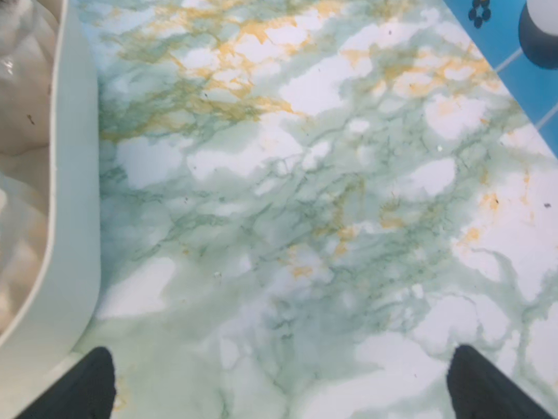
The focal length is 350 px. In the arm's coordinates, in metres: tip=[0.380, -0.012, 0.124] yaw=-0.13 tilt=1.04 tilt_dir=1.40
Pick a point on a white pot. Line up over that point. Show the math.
White pot: pixel (2, 69)
Spot straight below the gripper: (258, 387)
Error right in the image ~ -0.155 m
Error up in the image ~ 0.142 m
Image right, in the arm's axes = (cos(yaw), sin(yaw)) = (cos(-0.13), sin(-0.13)) = (0.992, -0.130)
Image up, in the arm's axes = (-sin(yaw), cos(yaw)) = (0.130, 0.992)
Move = error right * image right + error up * image up = -0.155 * (0.992, -0.130) + 0.142 * (0.130, 0.992) = (-0.135, 0.161) m
Target = tip + move = (0.380, -0.012) + (-0.135, 0.161) = (0.245, 0.149) m
Length of the move = sqrt((-0.135)**2 + 0.161**2) = 0.210 m
Lined up before moving (within 0.02 m)? 0.210 >= 0.02, so no
